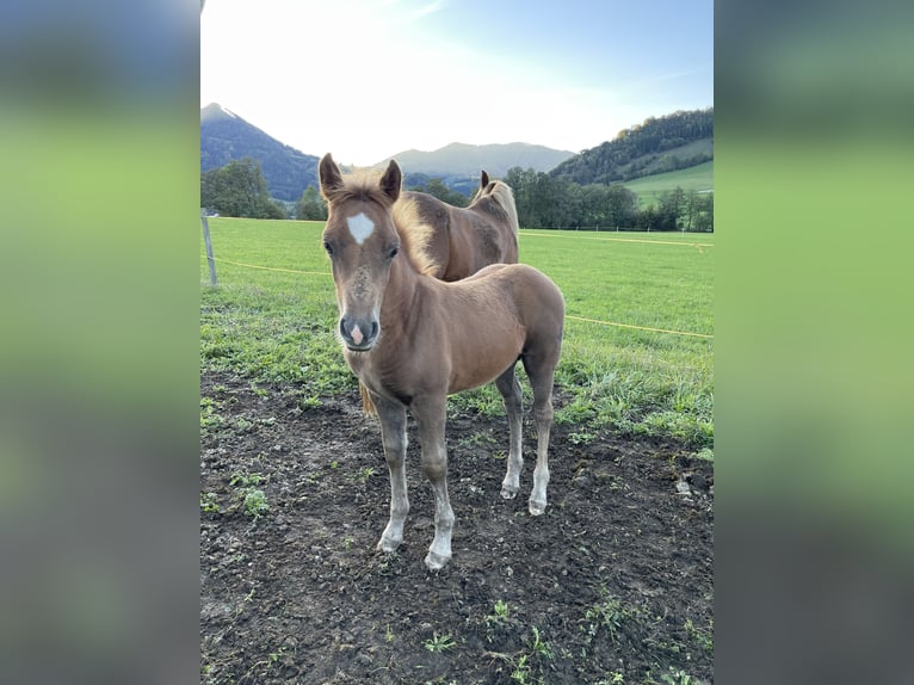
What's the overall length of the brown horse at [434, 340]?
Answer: 1.25 meters
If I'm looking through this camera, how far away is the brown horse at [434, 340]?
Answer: 1.74 meters
